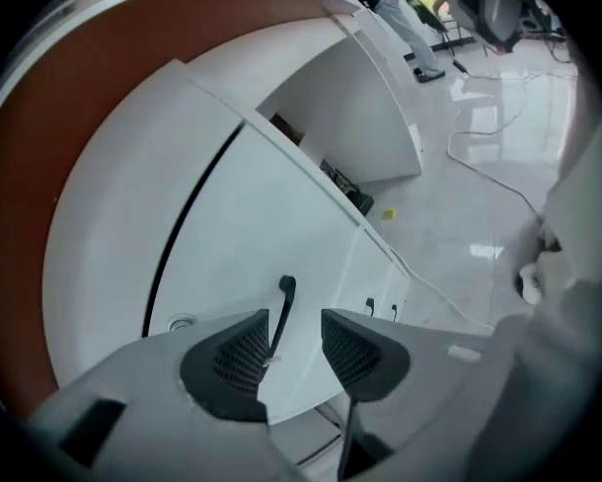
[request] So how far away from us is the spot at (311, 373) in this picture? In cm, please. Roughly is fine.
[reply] 16 centimetres
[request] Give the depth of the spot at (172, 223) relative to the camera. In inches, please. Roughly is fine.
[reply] 3 inches
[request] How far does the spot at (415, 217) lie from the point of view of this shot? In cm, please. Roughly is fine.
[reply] 55 centimetres
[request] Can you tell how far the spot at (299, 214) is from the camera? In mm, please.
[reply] 130 millimetres
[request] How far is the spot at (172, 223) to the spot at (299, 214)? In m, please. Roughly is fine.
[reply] 0.10 metres
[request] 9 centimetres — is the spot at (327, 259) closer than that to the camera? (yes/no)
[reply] no
